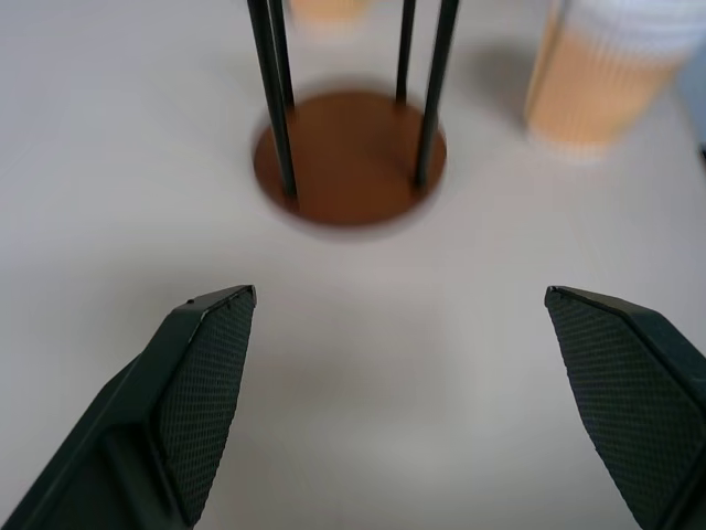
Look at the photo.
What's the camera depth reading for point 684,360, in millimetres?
65 mm
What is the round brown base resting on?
The round brown base is resting on a white surface.
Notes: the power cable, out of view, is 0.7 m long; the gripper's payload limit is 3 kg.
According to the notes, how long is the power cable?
The power cable is 0.7 m long.
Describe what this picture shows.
A pair of dark gripper jaws faces a white surface holding a stand with black rods on a round brown base, with blurry orange objects behind it, one of them a ribbed cup with a white top.
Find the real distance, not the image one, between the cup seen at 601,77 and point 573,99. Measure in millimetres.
17 mm
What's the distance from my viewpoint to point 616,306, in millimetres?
81 mm
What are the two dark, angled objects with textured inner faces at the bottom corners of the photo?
They are the two jaws of the gripper.
